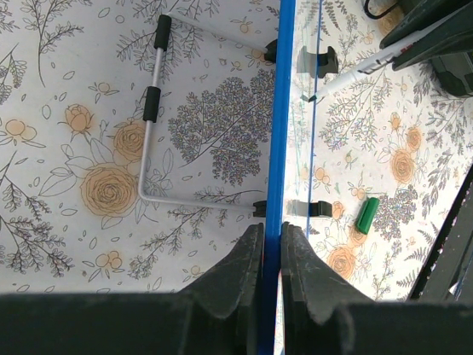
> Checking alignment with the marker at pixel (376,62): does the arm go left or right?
I'm going with right.
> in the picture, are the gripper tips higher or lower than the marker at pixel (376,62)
The gripper tips are lower in the picture.
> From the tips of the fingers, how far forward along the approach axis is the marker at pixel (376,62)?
Around 13.6 centimetres forward.
